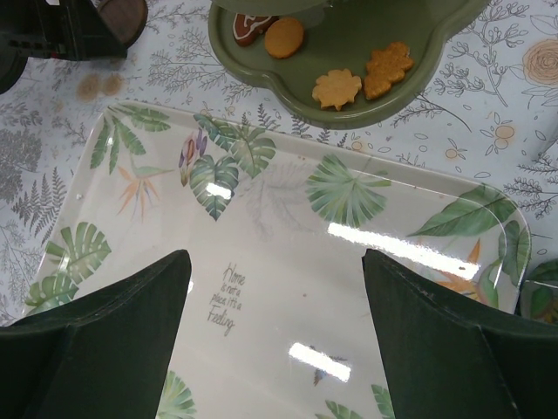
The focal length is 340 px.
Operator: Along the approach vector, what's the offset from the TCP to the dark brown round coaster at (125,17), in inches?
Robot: about 15.1in
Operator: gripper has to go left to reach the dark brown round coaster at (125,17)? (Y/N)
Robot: Y
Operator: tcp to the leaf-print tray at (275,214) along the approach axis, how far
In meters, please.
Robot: about 0.123m
